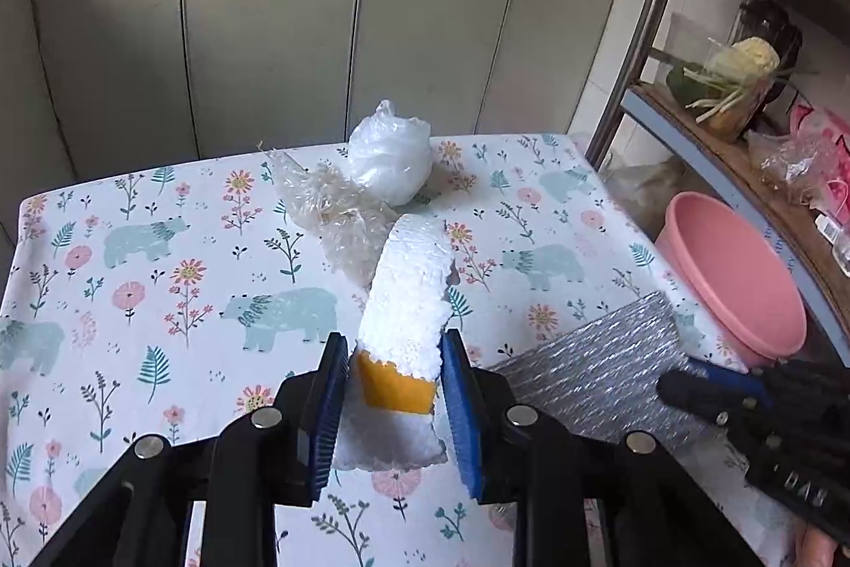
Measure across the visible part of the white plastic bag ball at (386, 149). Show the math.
Actual size: about 6.2 cm
Endpoints: (354, 128), (428, 178)
Size in the image = sqrt((428 - 354)^2 + (178 - 128)^2) = 89 px
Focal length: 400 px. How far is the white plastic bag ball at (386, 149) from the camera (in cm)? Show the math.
Distance from the camera = focal length * actual size / size in the image = 400 * 6.2 / 89 = 27.9 cm
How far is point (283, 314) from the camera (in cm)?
21.1
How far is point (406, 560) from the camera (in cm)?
13.0
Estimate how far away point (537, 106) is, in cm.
114.7
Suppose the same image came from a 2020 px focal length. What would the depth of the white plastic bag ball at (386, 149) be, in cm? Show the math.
Distance from the camera = focal length * actual size / size in the image = 2020 * 6.2 / 89 = 140.7 cm
